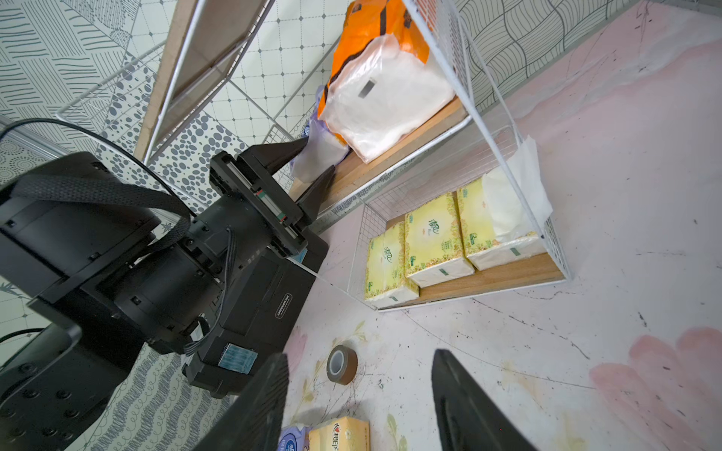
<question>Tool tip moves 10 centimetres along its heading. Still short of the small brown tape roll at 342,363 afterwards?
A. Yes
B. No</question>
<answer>A.</answer>
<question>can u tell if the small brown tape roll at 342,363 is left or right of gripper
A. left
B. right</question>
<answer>A.</answer>
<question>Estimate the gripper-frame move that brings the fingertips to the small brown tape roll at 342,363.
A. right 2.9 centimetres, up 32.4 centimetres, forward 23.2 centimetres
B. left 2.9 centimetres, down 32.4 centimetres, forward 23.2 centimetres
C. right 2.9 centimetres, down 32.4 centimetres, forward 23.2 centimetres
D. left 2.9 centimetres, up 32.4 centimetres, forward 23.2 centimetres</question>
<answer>B.</answer>
